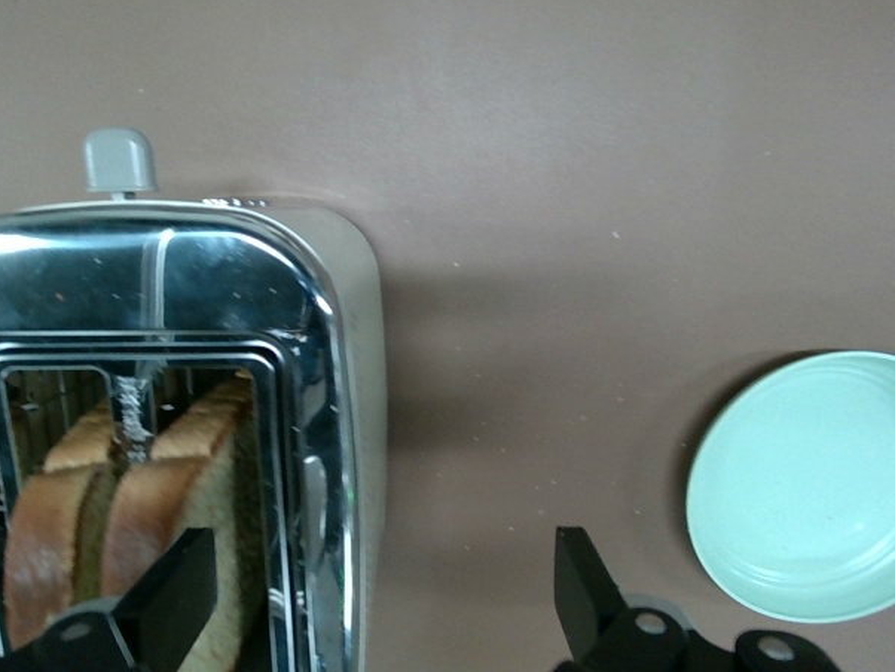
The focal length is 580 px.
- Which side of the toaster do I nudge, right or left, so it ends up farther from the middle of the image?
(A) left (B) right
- B
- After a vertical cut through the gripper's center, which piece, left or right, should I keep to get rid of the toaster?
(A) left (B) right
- B
